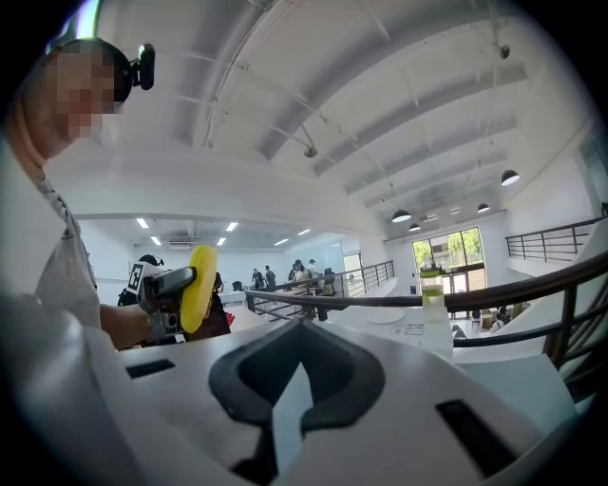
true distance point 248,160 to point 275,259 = 4.73 m.
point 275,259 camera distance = 6.52 m.
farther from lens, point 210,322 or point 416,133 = Point 416,133.
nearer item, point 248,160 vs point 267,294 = Point 267,294.
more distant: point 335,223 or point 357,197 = Point 357,197.
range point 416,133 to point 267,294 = 4.25 m.
